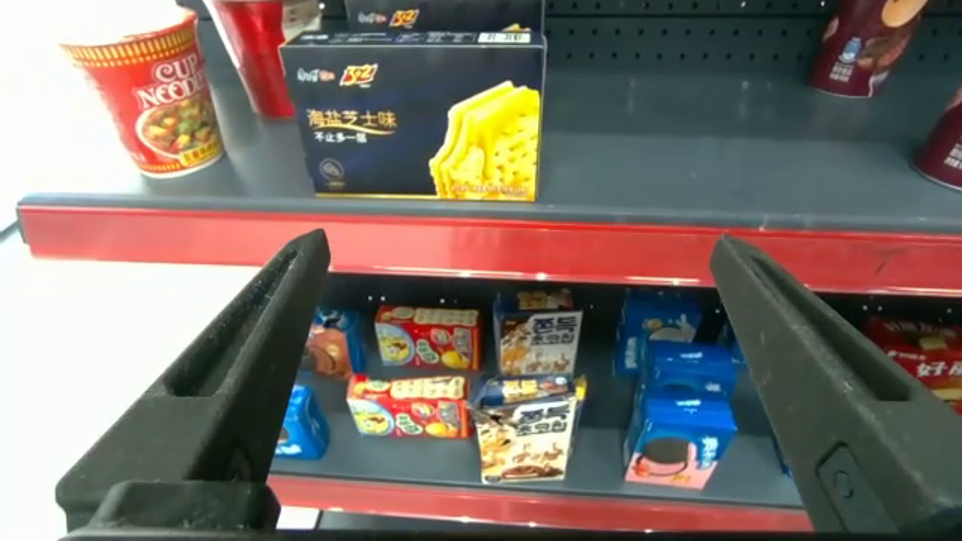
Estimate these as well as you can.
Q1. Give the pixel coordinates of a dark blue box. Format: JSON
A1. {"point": [426, 116]}

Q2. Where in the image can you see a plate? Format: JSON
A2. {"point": null}

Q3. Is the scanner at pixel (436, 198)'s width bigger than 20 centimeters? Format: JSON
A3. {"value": null}

